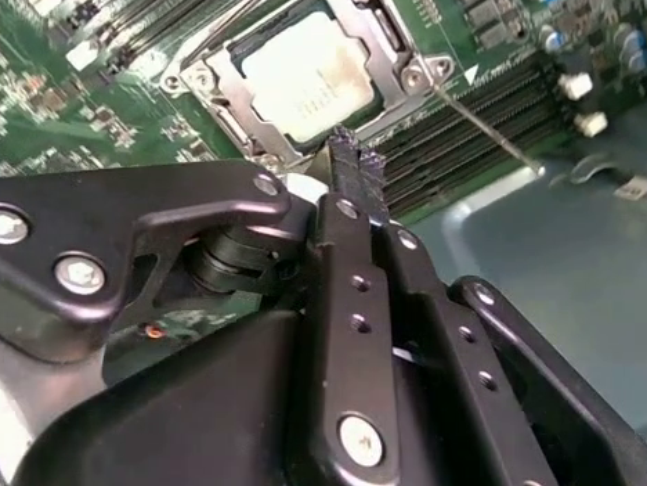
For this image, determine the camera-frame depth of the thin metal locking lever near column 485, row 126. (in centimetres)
~23.6 centimeters
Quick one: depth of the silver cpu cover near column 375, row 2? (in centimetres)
~20.0 centimeters
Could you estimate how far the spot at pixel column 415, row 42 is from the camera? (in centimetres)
~21.2 centimeters
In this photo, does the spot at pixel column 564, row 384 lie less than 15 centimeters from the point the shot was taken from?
yes
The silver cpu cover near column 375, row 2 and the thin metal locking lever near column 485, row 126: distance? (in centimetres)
~7.3 centimeters
